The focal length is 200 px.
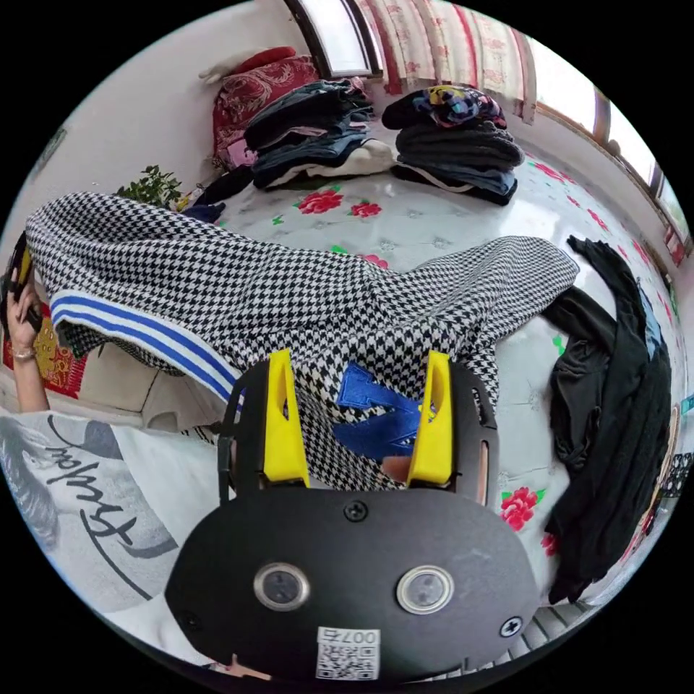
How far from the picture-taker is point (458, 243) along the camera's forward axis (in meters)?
0.355

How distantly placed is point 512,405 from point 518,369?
60 mm

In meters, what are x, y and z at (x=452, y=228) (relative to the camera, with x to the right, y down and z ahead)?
(0.243, -0.285, 0.371)

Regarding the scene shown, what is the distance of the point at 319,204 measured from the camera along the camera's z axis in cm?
48.0

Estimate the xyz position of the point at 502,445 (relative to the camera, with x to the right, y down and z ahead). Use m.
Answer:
(0.239, 0.137, 0.234)

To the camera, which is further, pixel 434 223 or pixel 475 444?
pixel 434 223

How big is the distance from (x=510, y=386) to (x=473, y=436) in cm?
28.6

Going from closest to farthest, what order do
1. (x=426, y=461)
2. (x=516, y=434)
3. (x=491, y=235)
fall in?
(x=426, y=461), (x=516, y=434), (x=491, y=235)

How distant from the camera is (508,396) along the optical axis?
25.3 cm

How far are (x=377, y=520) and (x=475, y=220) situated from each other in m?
0.583

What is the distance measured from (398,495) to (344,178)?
2.490ft

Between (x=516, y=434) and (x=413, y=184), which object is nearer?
(x=516, y=434)

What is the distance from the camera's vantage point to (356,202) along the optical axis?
1.483ft

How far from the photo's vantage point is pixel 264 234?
1.566ft

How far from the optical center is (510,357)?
268 millimetres

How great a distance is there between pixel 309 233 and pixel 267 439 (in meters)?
0.496

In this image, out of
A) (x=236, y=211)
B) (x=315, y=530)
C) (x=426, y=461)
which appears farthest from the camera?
(x=236, y=211)

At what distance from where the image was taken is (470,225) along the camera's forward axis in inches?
14.41

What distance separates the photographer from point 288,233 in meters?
0.454

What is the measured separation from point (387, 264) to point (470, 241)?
8.17 inches

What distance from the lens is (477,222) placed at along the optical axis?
366 mm

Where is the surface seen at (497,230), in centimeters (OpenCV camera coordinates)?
(36.4, -29.8, 34.9)

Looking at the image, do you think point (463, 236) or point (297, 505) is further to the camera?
point (463, 236)
